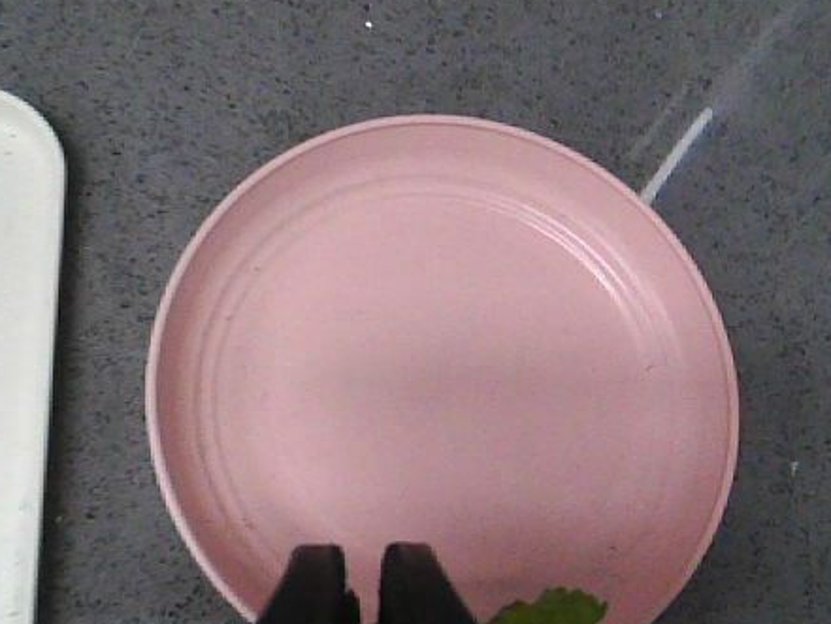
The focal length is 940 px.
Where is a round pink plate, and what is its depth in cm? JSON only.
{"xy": [434, 334], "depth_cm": 34.1}
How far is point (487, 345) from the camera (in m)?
0.343
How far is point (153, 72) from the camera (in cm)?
36.2
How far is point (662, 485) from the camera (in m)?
0.326
